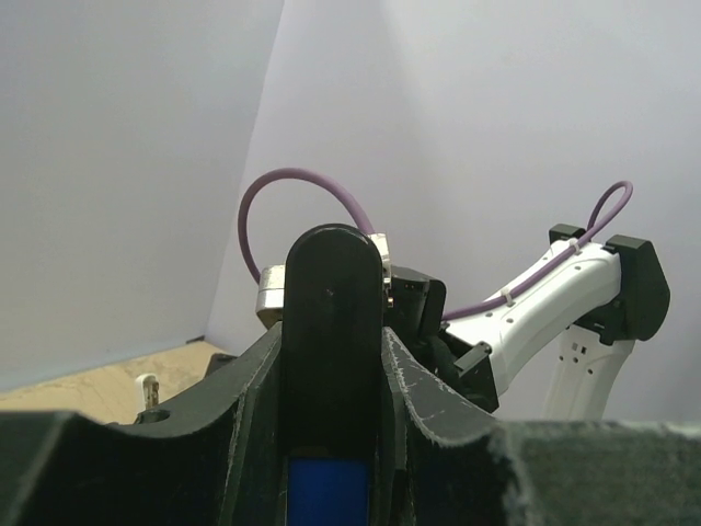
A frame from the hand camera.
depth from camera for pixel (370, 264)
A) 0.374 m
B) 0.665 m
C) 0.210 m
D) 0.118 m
D) 0.118 m

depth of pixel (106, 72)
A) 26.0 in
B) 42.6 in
A) 26.0 in

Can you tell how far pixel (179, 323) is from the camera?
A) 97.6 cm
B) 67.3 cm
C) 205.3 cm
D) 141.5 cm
A) 97.6 cm

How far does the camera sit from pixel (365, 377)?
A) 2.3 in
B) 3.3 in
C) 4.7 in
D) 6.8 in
C) 4.7 in

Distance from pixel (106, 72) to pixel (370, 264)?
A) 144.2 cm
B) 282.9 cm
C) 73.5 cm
C) 73.5 cm

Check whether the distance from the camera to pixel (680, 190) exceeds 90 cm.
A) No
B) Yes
A) No

